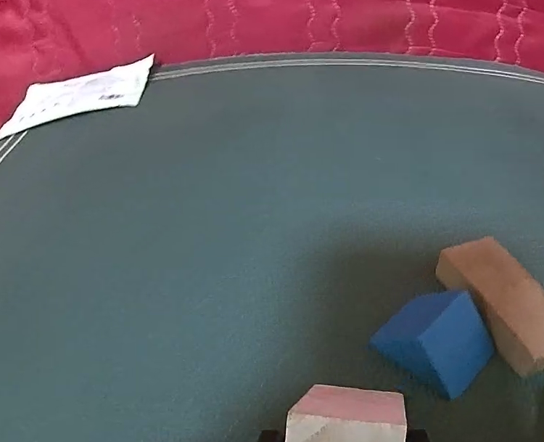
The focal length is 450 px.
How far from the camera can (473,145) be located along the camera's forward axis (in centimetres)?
27.2

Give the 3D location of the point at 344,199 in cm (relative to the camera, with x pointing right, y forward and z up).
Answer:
(3.6, 22.6, 1.1)

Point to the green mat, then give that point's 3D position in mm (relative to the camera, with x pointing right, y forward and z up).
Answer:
[127, 287], at (-64, 189, -27)

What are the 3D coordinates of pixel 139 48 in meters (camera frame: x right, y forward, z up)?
(-0.142, 0.437, 0.186)

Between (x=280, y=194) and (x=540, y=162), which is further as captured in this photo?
(x=540, y=162)

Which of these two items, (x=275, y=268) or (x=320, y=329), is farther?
(x=275, y=268)

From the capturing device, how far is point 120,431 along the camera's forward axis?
0.437 feet

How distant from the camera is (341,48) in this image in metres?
0.437

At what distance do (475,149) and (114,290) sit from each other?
22.9cm

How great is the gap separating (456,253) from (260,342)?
8.4cm

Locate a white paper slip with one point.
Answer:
(84, 96)

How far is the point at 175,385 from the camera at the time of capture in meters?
0.147

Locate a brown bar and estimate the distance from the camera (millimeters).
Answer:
(503, 302), 145 millimeters

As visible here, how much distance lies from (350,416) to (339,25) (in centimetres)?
41.1

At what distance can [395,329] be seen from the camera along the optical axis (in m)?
0.145

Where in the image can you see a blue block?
[434,341]

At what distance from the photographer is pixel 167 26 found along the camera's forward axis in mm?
426

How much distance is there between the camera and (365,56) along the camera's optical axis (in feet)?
1.387

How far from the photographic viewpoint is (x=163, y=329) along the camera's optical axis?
0.550 feet

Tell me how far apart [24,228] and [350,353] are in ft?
0.662

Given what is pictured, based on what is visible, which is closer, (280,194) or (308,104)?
(280,194)
